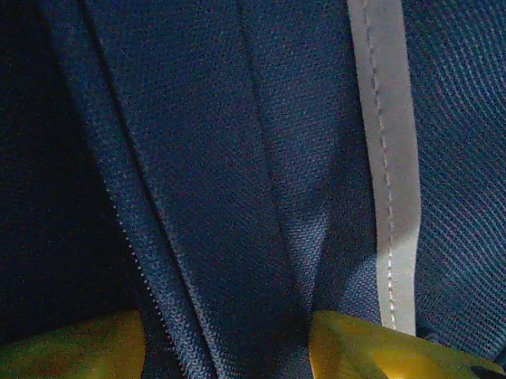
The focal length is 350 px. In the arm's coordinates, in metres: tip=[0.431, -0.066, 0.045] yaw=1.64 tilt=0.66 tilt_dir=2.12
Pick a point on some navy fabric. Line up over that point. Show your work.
Navy fabric: pixel (457, 22)
Spot straight below the gripper: (225, 327)
Gap right in the picture ≈ 0.054 m
Gap up in the picture ≈ 0.078 m
Picture right, in the arm's axes = (cos(yaw), sin(yaw)) = (cos(1.64), sin(1.64)) = (-0.069, 0.998)
Picture up, in the arm's axes = (-sin(yaw), cos(yaw)) = (-0.998, -0.069)
Move = gap right × picture right + gap up × picture up = 0.054 × (-0.069, 0.998) + 0.078 × (-0.998, -0.069) = (-0.082, 0.049) m
Goal = tip + move = (0.431, -0.066) + (-0.082, 0.049) = (0.349, -0.017) m
Length of the move = √((-0.082)² + 0.049²) = 0.096 m
Already lined up (within 0.02 m)? 0.096 ≥ 0.02, so no
